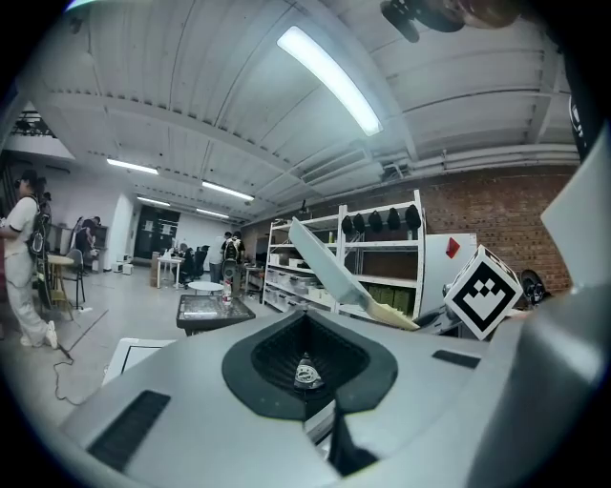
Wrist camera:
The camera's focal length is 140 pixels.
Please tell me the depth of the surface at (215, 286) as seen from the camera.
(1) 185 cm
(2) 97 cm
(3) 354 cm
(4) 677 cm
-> (1)
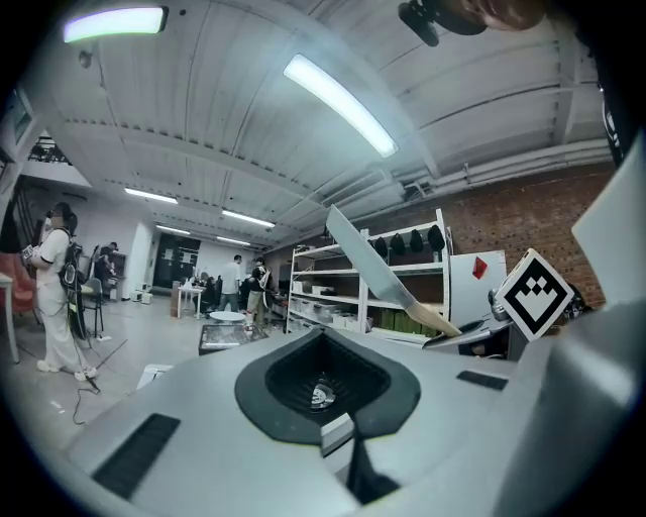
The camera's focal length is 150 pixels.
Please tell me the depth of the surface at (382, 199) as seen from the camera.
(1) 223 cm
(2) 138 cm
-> (1)
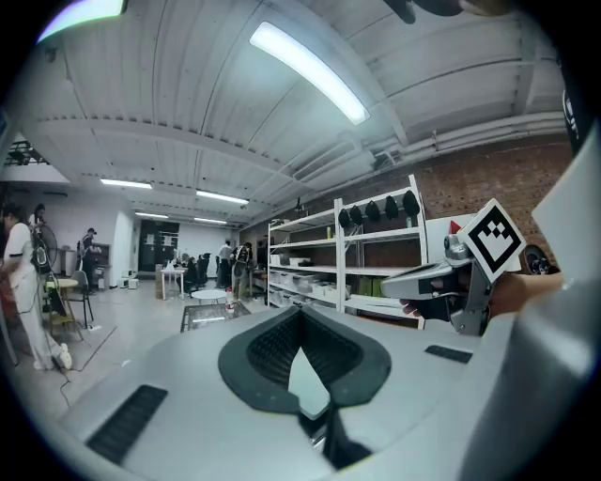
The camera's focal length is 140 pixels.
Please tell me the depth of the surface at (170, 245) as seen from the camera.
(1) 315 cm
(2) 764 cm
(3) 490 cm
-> (3)
